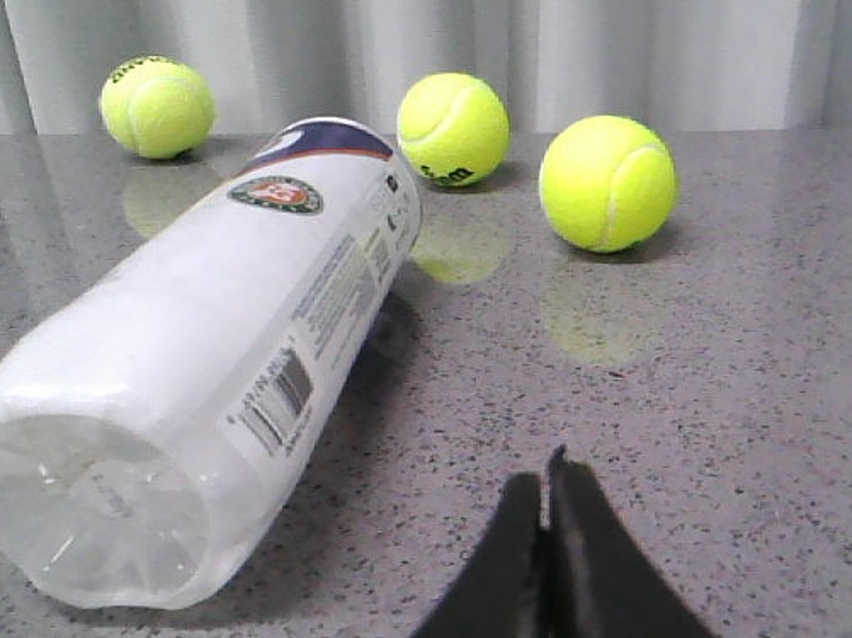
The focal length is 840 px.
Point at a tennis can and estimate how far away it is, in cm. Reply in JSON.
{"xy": [216, 356], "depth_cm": 20.0}
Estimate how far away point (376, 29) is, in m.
0.628
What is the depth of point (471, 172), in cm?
50.2
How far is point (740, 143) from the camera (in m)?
0.617
